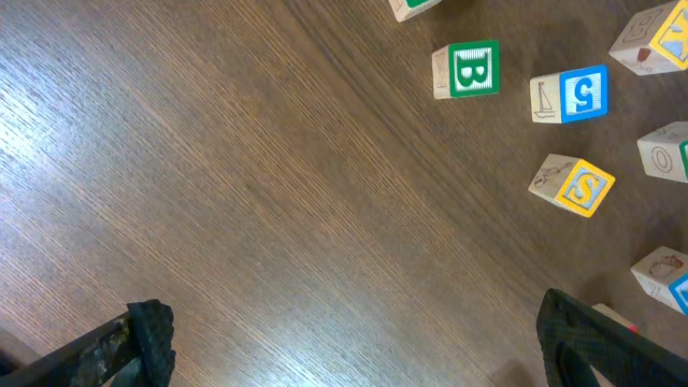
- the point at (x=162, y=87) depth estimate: 22.3 centimeters.
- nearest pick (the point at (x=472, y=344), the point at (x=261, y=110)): The point at (x=261, y=110).
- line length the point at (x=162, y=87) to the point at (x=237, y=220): 9.9 centimeters.
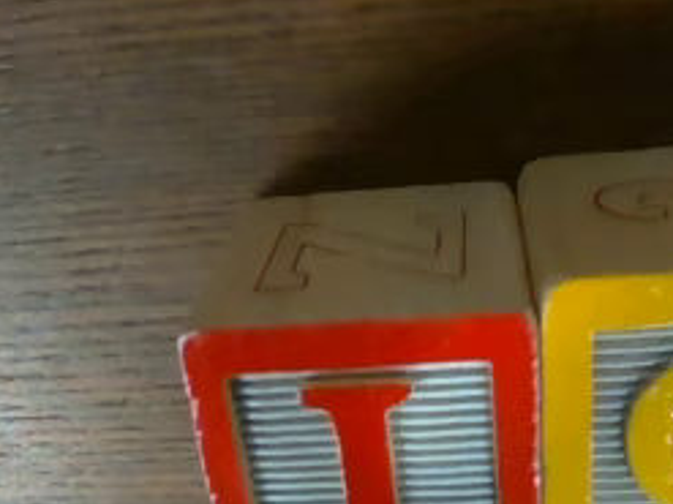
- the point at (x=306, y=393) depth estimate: 7.4 centimeters.
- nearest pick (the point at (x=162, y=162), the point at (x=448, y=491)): The point at (x=448, y=491).
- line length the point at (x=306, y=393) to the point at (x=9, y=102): 5.1 centimeters.
